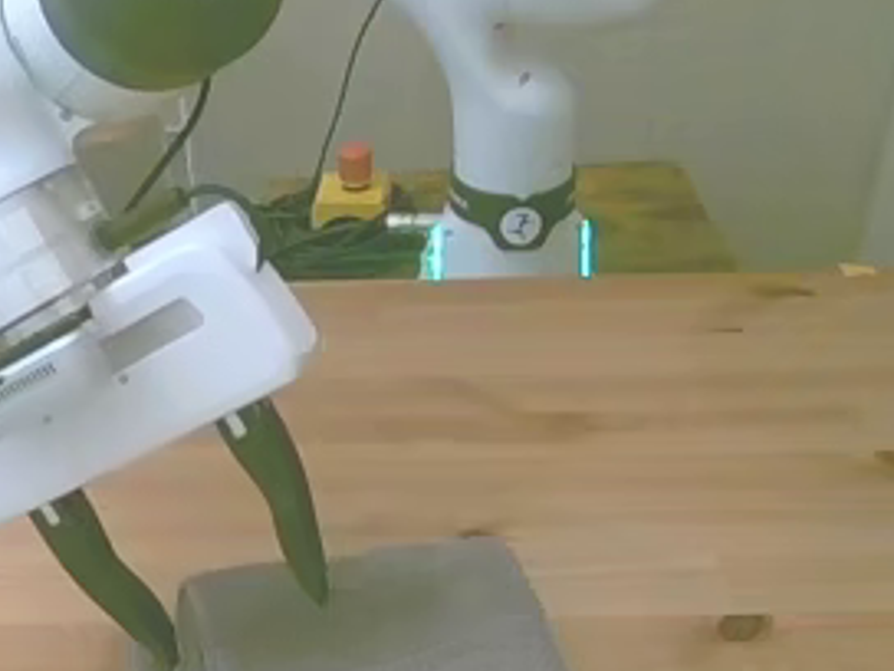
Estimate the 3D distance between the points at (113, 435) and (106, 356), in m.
0.036
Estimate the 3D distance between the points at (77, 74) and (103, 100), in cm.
1.9
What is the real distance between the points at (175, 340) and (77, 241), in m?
0.059
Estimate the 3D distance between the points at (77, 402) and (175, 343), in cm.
5.8
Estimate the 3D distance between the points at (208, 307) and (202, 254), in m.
0.023
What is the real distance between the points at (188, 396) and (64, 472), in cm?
7.6
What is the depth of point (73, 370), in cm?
57.5
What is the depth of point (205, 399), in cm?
56.0
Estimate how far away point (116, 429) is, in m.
0.577
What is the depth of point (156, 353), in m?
0.559
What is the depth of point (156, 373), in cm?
56.2
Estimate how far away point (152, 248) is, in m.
0.557
